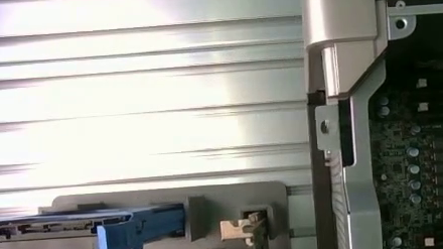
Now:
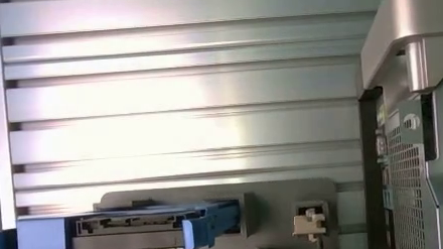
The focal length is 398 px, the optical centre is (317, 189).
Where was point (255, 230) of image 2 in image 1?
[204, 234]
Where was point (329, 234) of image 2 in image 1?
[275, 238]
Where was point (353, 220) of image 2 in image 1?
[305, 223]
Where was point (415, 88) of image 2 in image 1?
[331, 93]
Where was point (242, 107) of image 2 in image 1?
[193, 111]
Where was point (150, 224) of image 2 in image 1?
[70, 229]
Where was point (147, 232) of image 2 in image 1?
[66, 238]
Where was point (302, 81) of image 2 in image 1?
[253, 84]
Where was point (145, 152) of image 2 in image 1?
[97, 156]
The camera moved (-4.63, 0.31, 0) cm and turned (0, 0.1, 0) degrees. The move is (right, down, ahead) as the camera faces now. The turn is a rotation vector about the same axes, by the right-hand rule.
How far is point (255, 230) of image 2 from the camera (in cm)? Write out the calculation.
Match in image 1: (204, 234)
Lens distortion: small
Without the rotation = (204, 234) rotated by (0, -0.1, 0) degrees = (203, 234)
Shift in x = 203 - 255 = -52 px
Pixels from centre = 203 - 317 = -114 px
Depth = (focal length · move right - pixels from centre · move ahead) / shift = (398 · (-4.63) - (-114) · 0) / (-52) = (-1842.74 - 0) / (-52) = -1842.74 / (-52) = 35.4 cm
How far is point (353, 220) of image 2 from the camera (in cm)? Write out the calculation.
Match in image 1: (305, 223)
Lens distortion: small
Without the rotation = (305, 223) rotated by (0, -0.1, 0) degrees = (304, 223)
Shift in x = 304 - 353 = -49 px
Pixels from centre = 304 - 317 = -13 px
Depth = (focal length · move right - pixels from centre · move ahead) / shift = (398 · (-4.63) - (-13) · 0) / (-49) = (-1842.74 - 0) / (-49) = -1842.74 / (-49) = 37.6 cm
